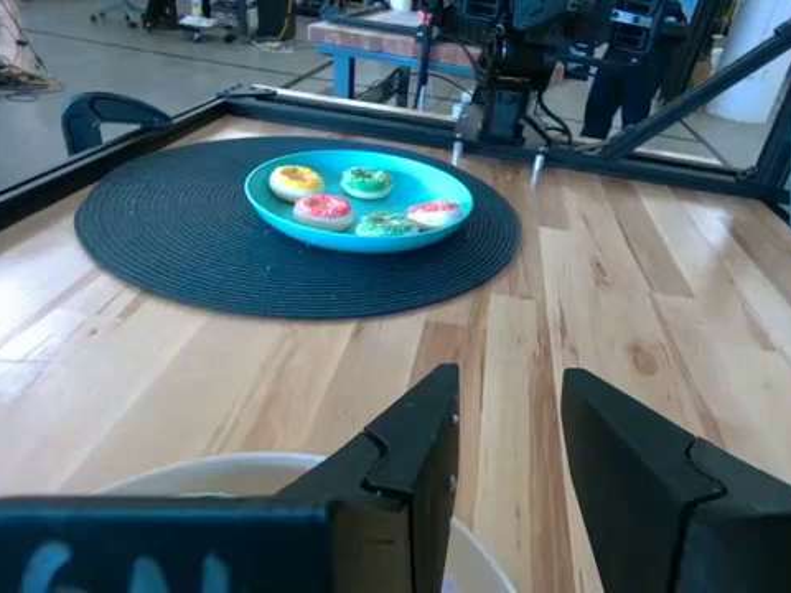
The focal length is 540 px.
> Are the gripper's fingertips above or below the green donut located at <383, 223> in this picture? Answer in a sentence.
The gripper's fingertips appear below the green donut located at <383, 223> in the picture.
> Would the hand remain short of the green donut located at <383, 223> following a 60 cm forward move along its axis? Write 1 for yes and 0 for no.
0
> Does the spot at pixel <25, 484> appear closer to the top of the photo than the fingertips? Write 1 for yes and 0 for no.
0.
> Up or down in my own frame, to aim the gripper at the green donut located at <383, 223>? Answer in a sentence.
It's down.
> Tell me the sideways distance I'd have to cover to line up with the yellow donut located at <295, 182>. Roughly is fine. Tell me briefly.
About 18 cm to the left, I think.
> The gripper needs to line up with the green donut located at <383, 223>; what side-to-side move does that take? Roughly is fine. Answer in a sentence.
My estimate is 9 cm to the left.
